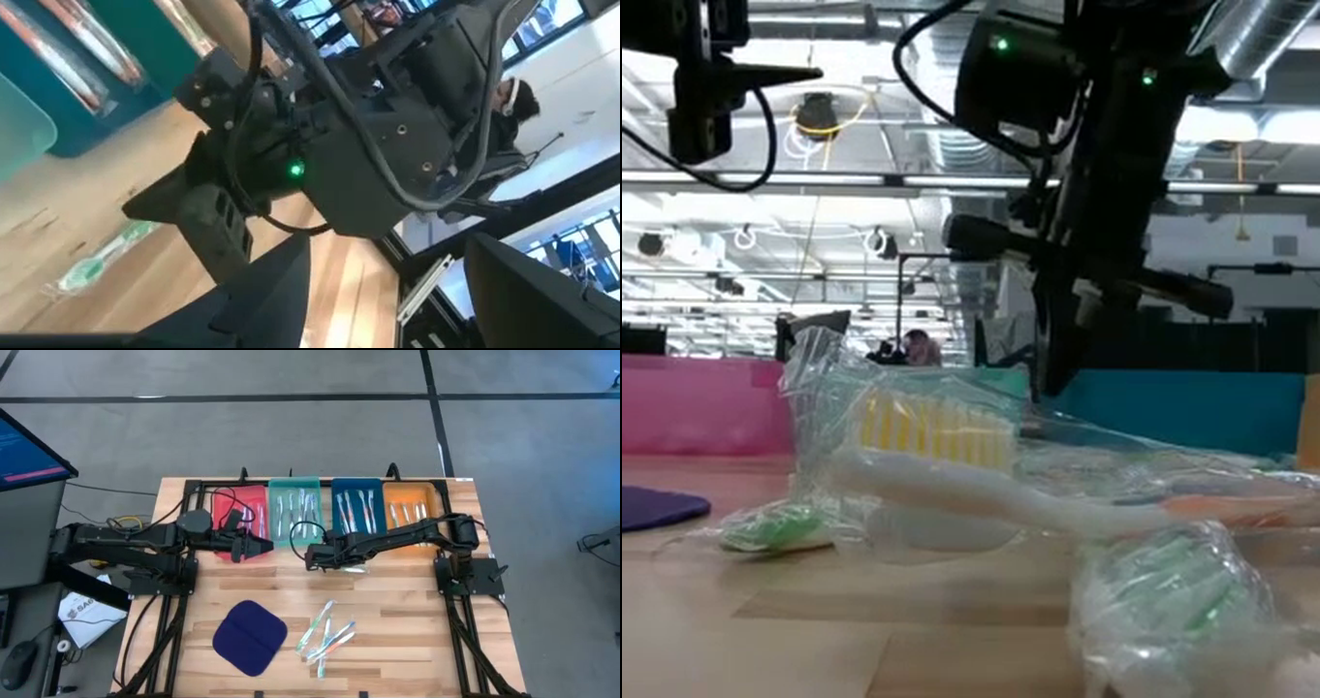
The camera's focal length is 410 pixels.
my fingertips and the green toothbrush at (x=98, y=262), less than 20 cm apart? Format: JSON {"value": false}
